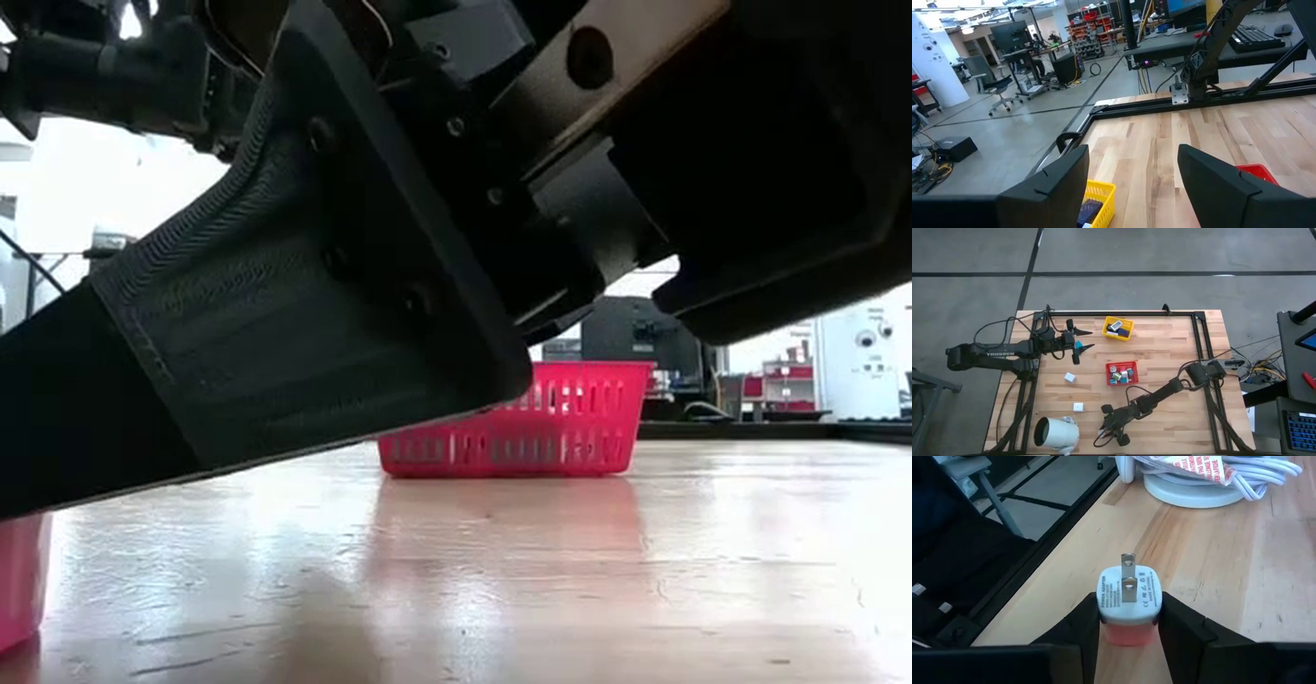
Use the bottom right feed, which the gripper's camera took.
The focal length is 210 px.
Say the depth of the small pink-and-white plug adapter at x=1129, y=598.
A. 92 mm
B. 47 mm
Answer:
A
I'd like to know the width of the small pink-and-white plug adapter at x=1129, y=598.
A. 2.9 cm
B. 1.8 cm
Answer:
A
